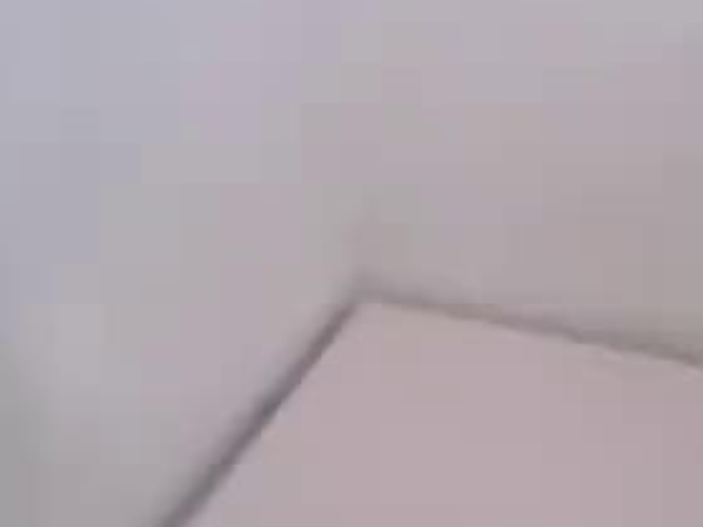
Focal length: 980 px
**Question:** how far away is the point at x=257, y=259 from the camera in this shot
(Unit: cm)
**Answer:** 81

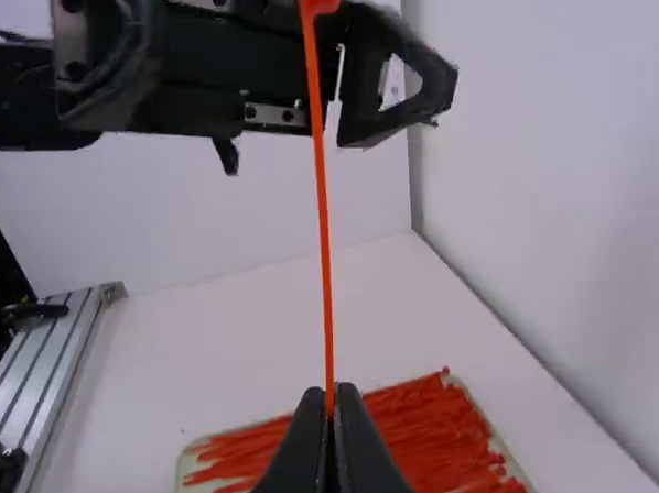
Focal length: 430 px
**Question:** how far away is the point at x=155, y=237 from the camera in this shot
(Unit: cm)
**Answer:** 82

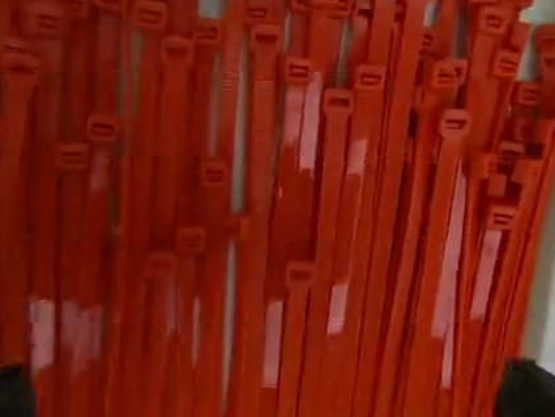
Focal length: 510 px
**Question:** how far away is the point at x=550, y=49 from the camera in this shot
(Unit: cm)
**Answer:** 17

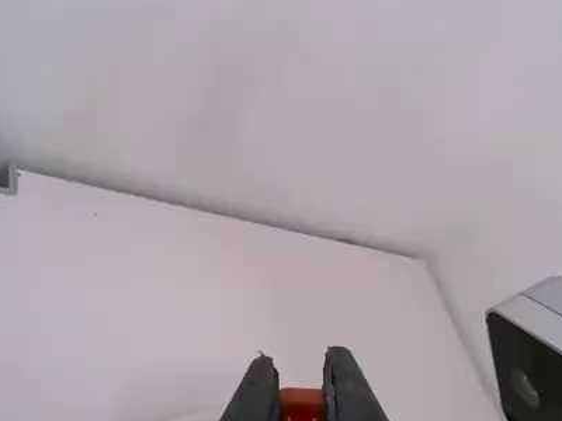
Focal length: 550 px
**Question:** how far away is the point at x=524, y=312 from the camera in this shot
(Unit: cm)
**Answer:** 13

